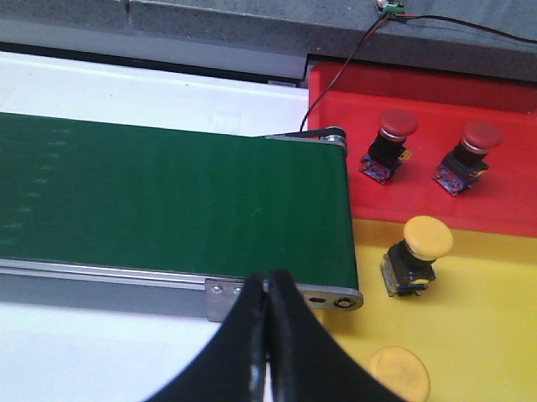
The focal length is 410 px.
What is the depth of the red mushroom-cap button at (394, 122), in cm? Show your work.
Actual size ≈ 3.5 cm
Opposite edges: (381, 122), (416, 122)
Size in pixels = 416 - 381 = 35 px
Depth = focal length · actual size / size in pixels = 410 · 3.5 / 35 = 41.0 cm
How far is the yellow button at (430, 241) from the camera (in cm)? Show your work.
Actual size ≈ 3.6 cm
Opposite edges: (417, 216), (439, 257)
Size in pixels = √((439 - 417)² + (257 - 216)²) = 47 px
Depth = focal length · actual size / size in pixels = 410 · 3.6 / 47 = 31.4 cm
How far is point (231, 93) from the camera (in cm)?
54.5
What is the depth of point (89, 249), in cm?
29.8
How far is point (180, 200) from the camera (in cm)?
33.3
